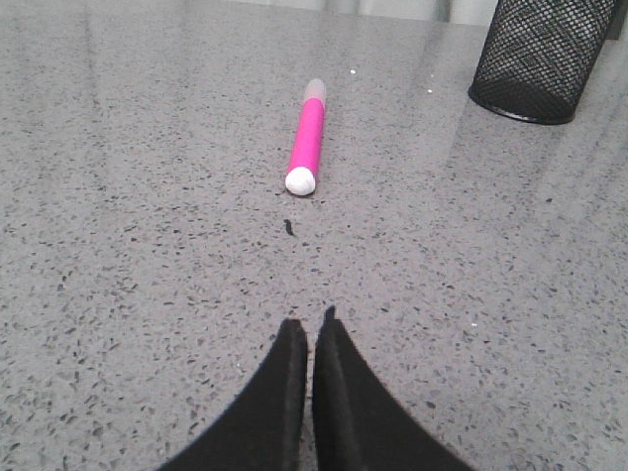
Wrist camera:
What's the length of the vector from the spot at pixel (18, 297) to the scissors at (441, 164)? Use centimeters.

I can't tell, because I don't see any scissors.

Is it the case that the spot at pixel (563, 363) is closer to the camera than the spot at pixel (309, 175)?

yep

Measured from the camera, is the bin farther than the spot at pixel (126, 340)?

yep

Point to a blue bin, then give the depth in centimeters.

I can't see the blue bin here.

